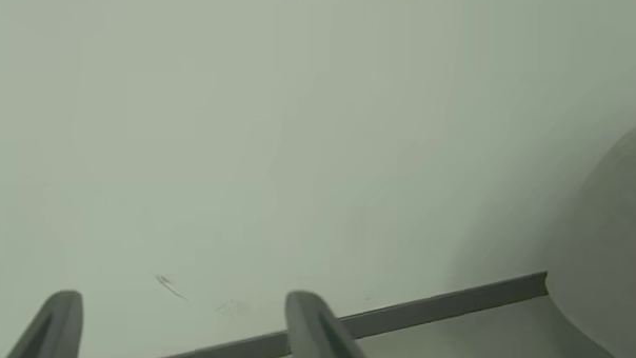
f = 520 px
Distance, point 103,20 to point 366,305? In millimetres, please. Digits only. 512
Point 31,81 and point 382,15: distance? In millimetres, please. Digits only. 367
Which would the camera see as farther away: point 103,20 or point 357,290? point 357,290
